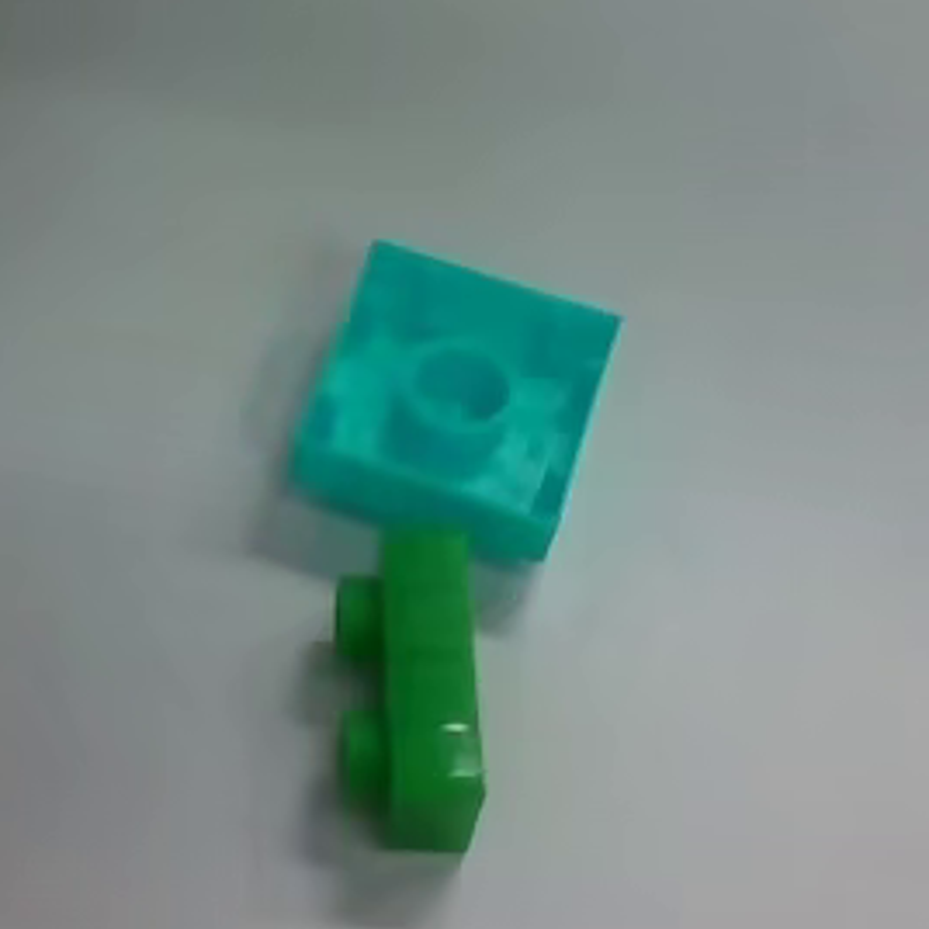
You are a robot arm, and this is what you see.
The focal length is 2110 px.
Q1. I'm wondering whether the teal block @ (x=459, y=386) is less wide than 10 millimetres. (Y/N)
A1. N

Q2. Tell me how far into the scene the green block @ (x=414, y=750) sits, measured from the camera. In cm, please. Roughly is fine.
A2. 21

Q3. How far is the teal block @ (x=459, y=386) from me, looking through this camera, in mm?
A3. 249

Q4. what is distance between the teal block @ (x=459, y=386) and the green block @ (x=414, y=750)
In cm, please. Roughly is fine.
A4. 5

